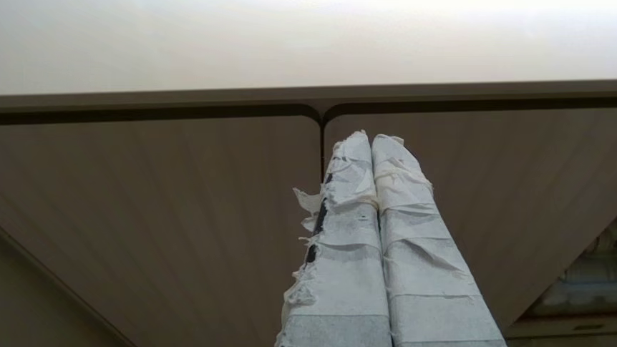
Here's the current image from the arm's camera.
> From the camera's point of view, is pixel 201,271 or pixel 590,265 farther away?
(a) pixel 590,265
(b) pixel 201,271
a
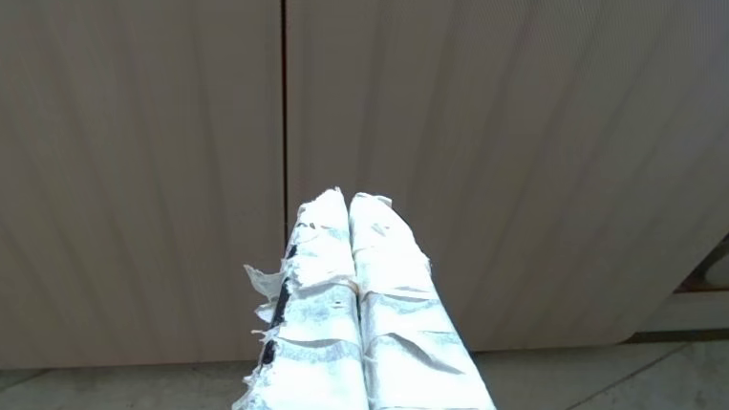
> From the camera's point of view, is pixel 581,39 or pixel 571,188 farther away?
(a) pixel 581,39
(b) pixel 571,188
b
